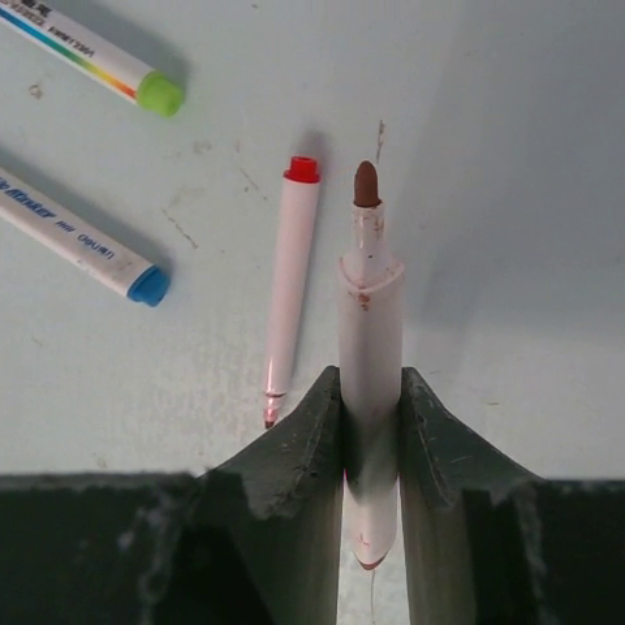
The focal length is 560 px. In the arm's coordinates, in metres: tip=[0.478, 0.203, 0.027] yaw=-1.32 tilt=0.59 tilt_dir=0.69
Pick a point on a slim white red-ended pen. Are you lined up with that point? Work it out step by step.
Slim white red-ended pen: pixel (301, 176)
Spot straight below the gripper: (388, 352)
Gap right in the image ≈ -0.021 m
Gap up in the image ≈ 0.052 m
Image right, in the arm's axes = (cos(yaw), sin(yaw)) = (cos(-1.32), sin(-1.32)) = (0.248, -0.969)
Image up, in the arm's axes = (-sin(yaw), cos(yaw)) = (0.969, 0.248)
Move = gap right × image right + gap up × image up = -0.021 × (0.248, -0.969) + 0.052 × (0.969, 0.248) = (0.045, 0.033) m
Goal = tip + move = (0.478, 0.203) + (0.045, 0.033) = (0.523, 0.236) m
Distance to move = √(0.045² + 0.033²) = 0.056 m
Lined up (within 0.02 m)? 0.056 ≥ 0.02, so no
